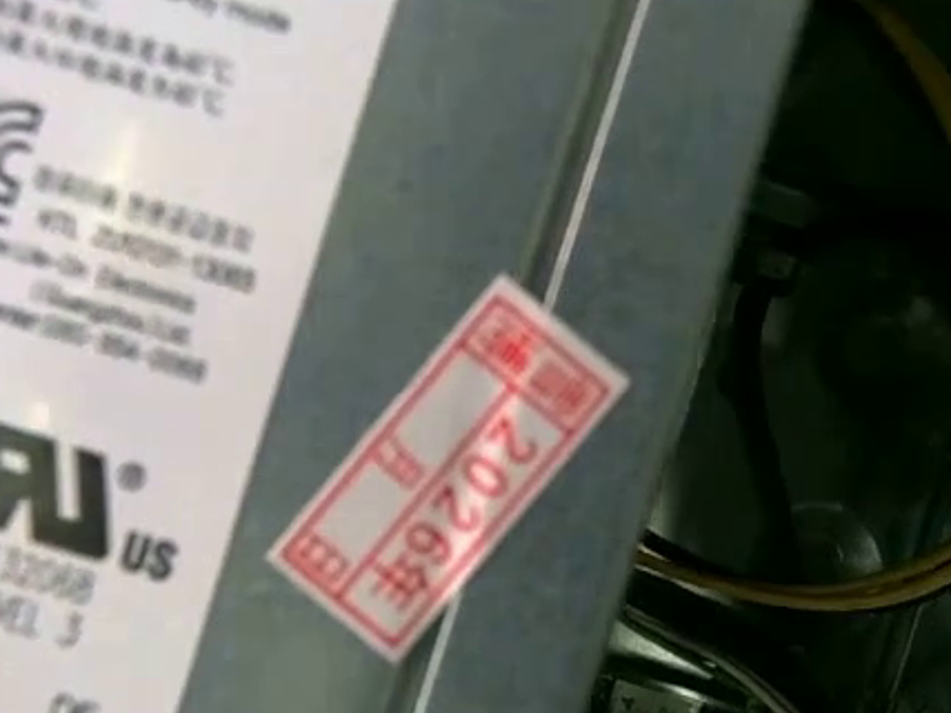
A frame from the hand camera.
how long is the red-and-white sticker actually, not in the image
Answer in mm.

About 15 millimeters, I think.

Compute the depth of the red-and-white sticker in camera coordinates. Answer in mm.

Roughly 36 millimeters.

